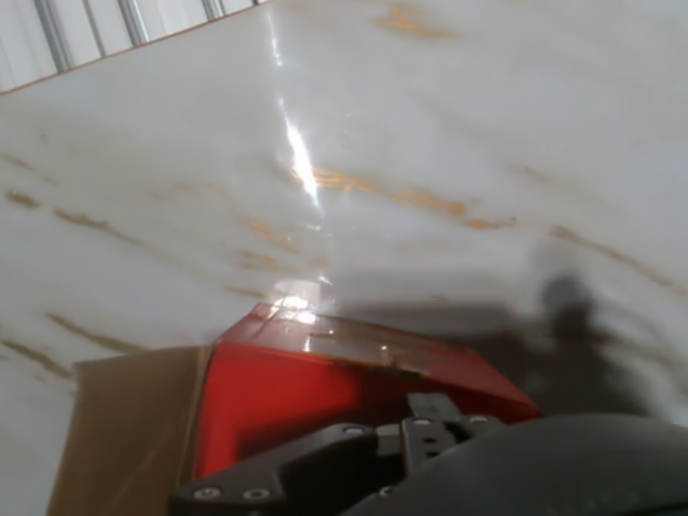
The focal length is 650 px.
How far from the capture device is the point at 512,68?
364 millimetres

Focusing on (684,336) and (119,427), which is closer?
(119,427)

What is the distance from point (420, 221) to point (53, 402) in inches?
9.16

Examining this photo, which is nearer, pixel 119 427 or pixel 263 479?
pixel 263 479

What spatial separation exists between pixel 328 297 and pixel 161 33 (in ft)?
0.57

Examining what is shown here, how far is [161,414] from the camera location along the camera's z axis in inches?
8.17

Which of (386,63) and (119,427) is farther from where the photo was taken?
(386,63)

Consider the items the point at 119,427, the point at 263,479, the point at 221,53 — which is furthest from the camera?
the point at 221,53

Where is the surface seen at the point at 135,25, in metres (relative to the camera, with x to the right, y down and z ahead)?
(-0.116, -0.130, 0.359)

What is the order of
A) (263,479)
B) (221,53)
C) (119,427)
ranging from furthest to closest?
1. (221,53)
2. (119,427)
3. (263,479)

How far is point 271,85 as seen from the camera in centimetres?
36.1

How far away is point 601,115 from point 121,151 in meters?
0.27

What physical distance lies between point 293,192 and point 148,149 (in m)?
0.09

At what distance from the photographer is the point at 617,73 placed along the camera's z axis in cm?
36.5

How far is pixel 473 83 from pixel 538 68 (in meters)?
0.04

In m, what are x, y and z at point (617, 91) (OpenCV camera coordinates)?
(0.150, -0.092, 0.366)

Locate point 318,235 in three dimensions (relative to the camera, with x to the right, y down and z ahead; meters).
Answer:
(-0.014, -0.013, 0.365)

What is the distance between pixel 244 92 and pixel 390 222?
0.11 metres

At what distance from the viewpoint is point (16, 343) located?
14.29 inches

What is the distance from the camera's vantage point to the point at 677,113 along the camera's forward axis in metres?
0.37

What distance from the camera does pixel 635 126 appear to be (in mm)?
366

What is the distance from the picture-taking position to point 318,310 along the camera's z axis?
14.45 inches

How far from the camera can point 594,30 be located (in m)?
0.36
